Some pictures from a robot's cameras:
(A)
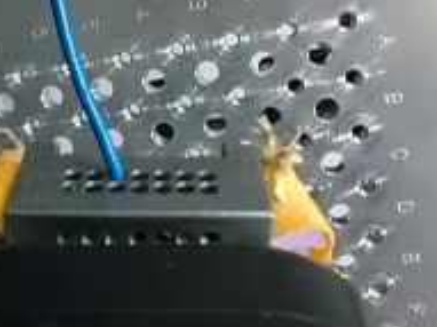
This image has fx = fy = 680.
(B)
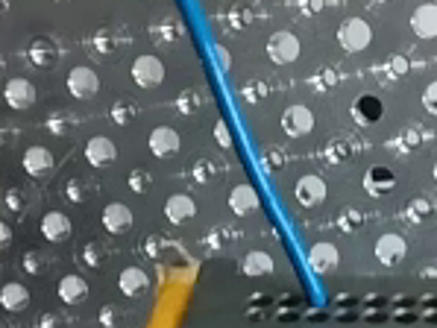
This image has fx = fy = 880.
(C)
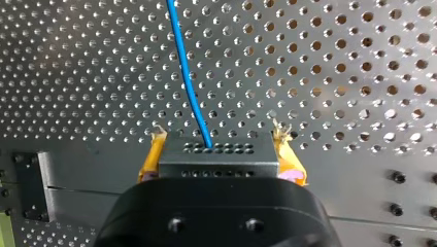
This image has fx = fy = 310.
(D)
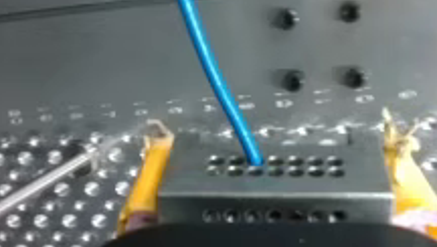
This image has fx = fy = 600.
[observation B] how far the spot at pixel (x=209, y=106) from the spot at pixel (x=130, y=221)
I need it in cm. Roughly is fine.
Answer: 4 centimetres.
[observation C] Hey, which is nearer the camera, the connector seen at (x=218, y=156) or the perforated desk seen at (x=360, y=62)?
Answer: The connector.
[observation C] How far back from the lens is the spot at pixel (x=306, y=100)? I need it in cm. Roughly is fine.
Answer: 28 centimetres.
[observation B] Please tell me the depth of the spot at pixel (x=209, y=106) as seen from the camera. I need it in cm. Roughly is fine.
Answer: 26 centimetres.
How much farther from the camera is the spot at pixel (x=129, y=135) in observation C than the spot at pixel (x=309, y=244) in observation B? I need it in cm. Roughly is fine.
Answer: 10 centimetres.
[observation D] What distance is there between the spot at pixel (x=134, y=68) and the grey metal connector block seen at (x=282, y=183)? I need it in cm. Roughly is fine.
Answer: 23 centimetres.
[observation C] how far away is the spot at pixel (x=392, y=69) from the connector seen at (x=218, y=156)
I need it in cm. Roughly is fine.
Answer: 21 centimetres.
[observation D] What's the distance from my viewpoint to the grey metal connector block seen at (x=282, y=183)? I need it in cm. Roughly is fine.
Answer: 11 centimetres.
